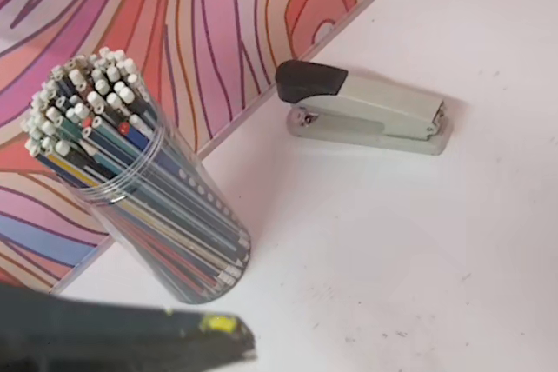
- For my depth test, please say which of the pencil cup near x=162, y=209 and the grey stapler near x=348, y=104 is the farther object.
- The grey stapler.
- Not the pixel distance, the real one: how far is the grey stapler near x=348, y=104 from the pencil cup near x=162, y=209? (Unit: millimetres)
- 179 millimetres.
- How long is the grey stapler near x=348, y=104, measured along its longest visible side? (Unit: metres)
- 0.144 metres.
